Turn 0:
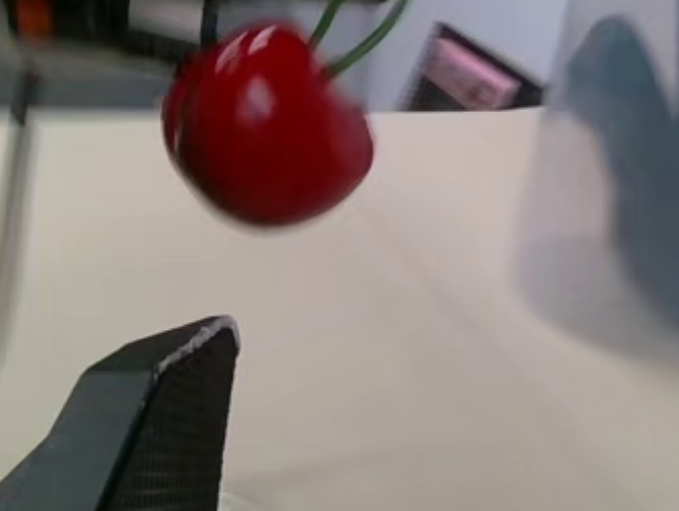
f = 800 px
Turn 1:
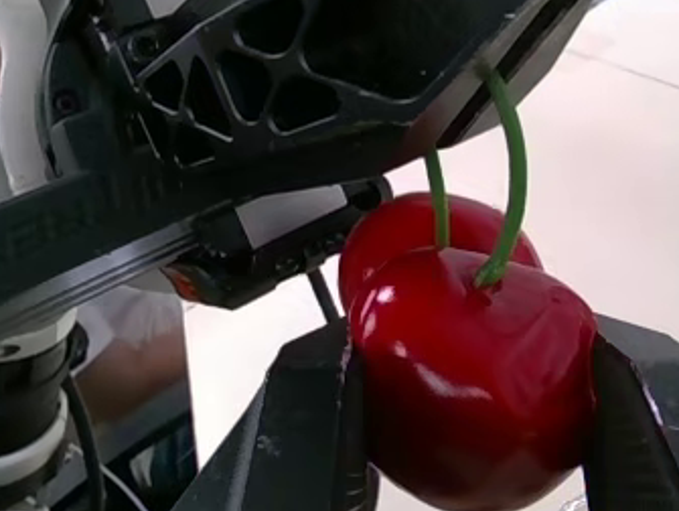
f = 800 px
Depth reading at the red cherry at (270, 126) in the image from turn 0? 12.9 centimetres
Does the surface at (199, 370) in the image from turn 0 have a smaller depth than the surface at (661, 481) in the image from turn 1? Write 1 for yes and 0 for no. 0
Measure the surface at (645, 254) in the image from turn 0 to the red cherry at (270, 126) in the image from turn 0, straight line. 38.0 centimetres
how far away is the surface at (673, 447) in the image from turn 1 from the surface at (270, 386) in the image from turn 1 3.6 centimetres
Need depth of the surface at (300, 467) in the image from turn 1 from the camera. 6.4 centimetres
